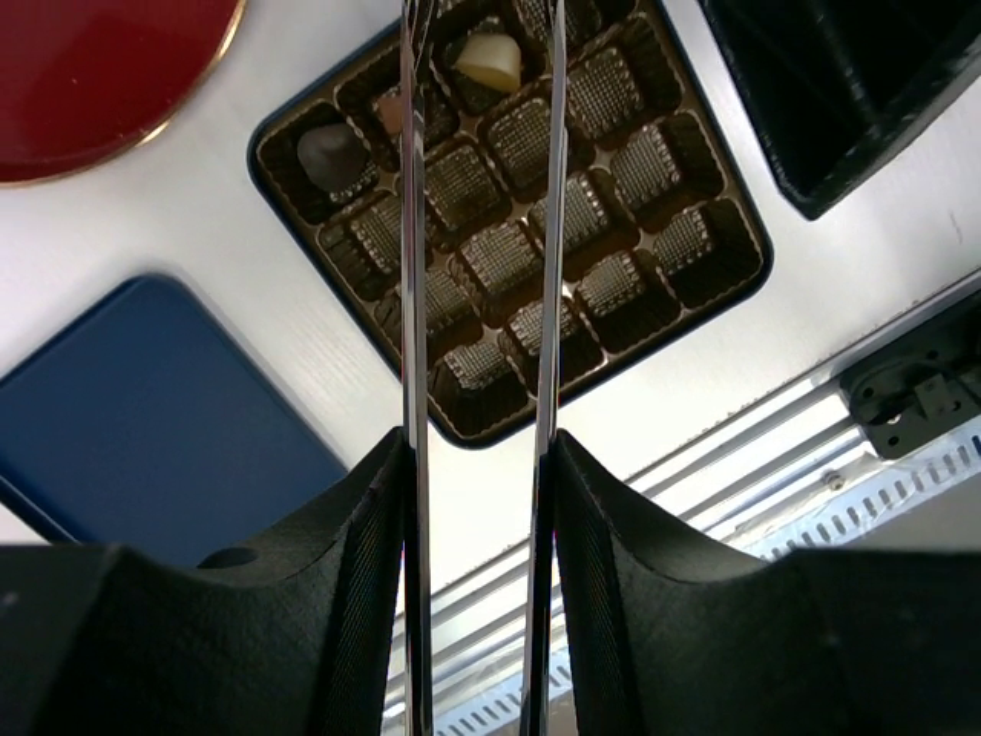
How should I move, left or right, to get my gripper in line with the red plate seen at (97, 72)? I'm going with left.
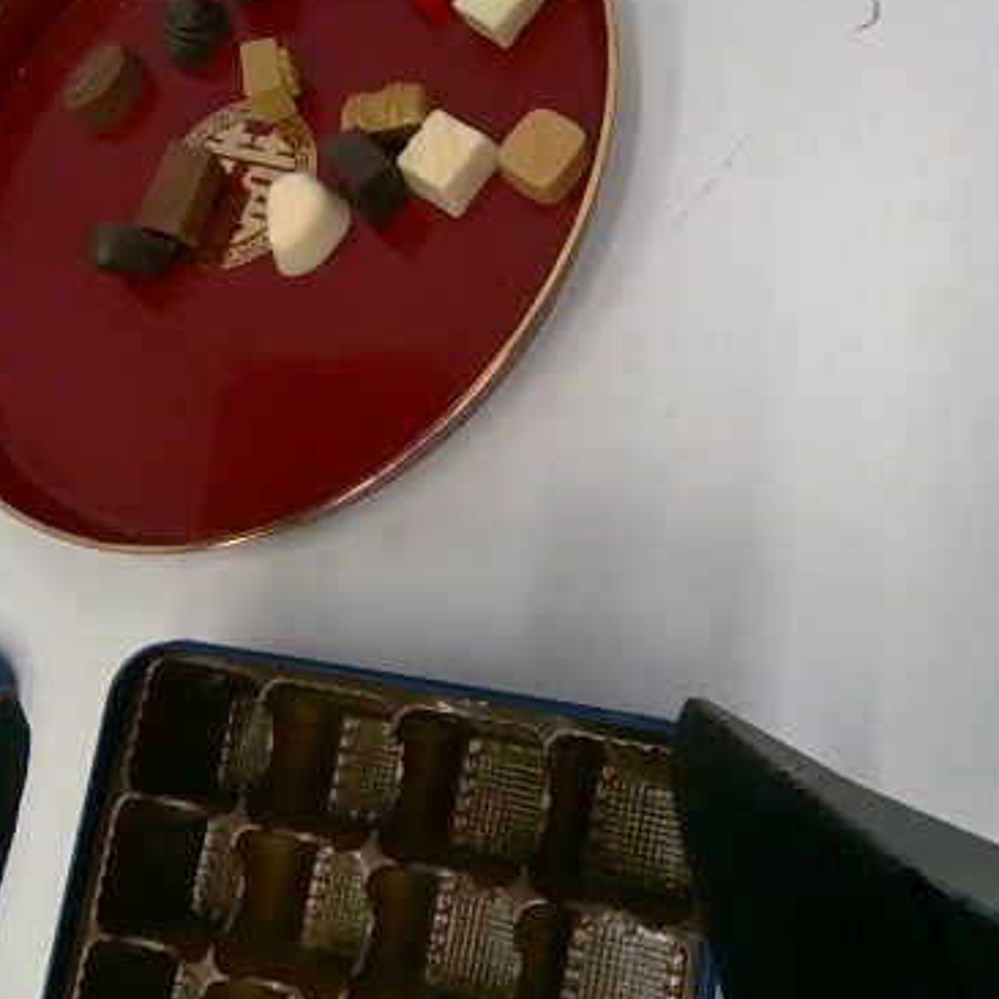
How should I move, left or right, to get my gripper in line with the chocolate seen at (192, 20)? I'm going with left.
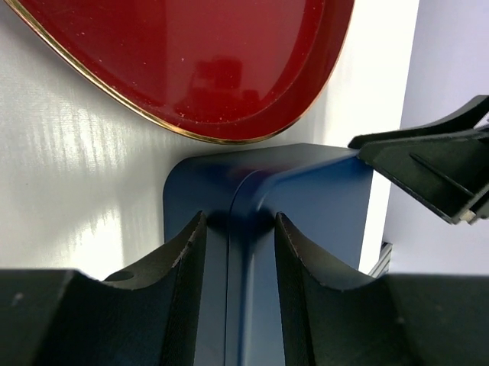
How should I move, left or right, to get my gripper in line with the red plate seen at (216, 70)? I'm going with left.
